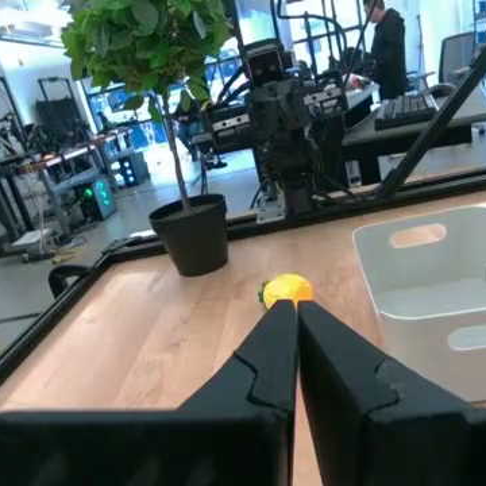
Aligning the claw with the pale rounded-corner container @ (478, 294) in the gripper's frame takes 8 inches right and 5 inches down.
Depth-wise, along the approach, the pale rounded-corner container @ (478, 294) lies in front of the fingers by 12 inches.
